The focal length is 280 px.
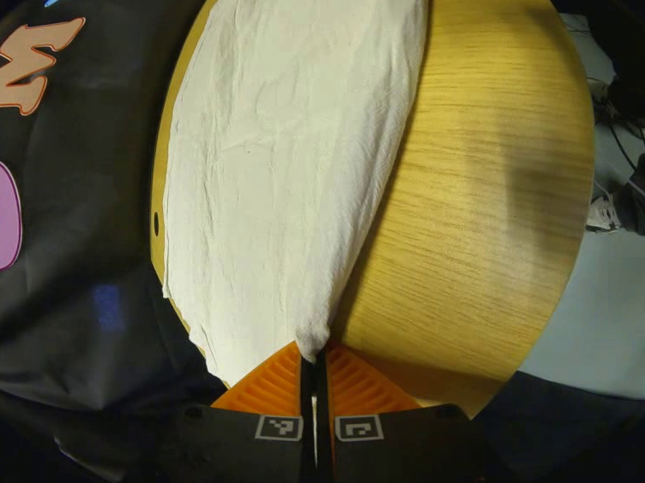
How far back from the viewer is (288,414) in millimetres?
72

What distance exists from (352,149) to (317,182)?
1.15 inches

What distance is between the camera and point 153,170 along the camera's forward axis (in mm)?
548

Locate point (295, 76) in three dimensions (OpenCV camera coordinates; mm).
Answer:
(-15, -102, 124)

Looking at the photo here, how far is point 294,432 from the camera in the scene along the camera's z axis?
0.187ft

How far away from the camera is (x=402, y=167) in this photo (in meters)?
0.09

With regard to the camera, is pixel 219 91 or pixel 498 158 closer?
pixel 498 158

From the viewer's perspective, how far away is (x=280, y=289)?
15.1 centimetres

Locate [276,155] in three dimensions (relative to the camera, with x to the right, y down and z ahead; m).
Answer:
(-0.025, -0.053, 0.141)

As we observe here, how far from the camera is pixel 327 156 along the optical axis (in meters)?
0.12

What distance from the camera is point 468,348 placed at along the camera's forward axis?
0.08 metres

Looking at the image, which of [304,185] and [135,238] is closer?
[304,185]

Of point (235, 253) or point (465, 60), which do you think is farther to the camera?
point (235, 253)

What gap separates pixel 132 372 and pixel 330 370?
2.269 ft

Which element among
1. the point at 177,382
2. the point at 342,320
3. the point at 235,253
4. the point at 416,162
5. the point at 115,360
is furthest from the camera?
the point at 177,382

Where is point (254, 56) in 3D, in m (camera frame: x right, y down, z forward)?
(-0.049, -0.150, 0.149)

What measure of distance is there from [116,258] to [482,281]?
0.72m

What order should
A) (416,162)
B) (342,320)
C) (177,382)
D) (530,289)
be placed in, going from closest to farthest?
(530,289) < (416,162) < (342,320) < (177,382)

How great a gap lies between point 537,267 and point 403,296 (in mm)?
52

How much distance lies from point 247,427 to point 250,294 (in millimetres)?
123

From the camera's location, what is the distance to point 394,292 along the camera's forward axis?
104 mm

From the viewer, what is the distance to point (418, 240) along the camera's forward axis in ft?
0.31

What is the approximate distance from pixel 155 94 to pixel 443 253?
70.4 cm
